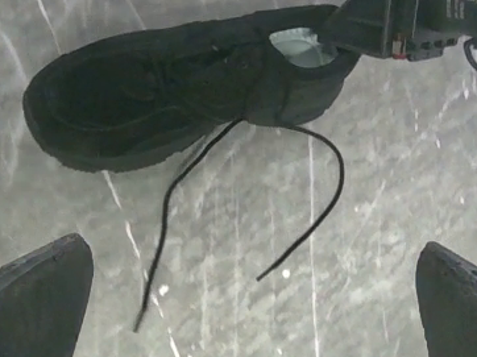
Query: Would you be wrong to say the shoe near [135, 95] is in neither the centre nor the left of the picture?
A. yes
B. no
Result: A. yes
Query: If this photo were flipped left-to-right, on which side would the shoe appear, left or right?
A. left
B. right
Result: B. right
